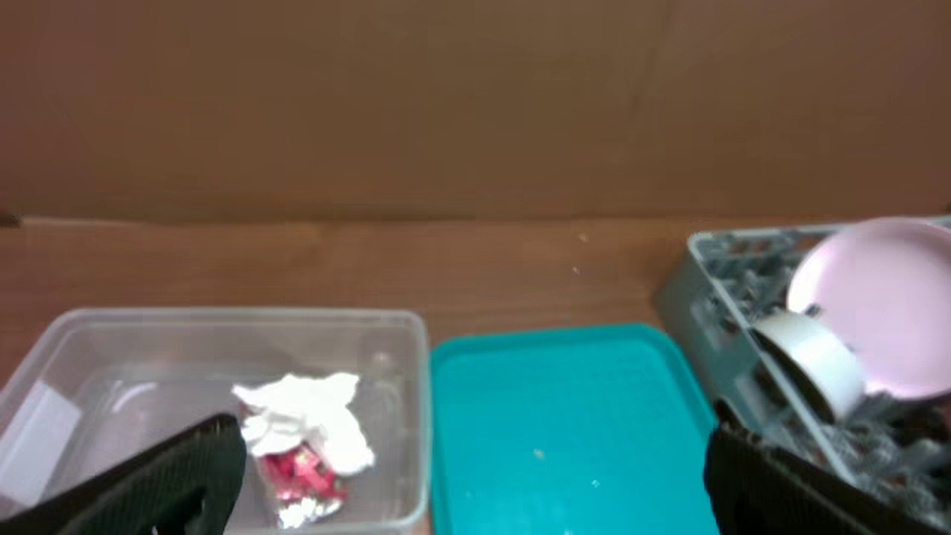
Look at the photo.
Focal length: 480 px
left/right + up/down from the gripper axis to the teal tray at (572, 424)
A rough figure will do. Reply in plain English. The in-plane displacement from the gripper axis to the teal tray at (572, 424) amounts to 100 mm to the right and 294 mm down.
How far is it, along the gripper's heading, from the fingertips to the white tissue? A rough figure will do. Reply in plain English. Along the tool axis, the white tissue sits beyond the tool tip by 256 mm.
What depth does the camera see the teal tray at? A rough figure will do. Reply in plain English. Looking through the camera, the teal tray is about 502 mm away.
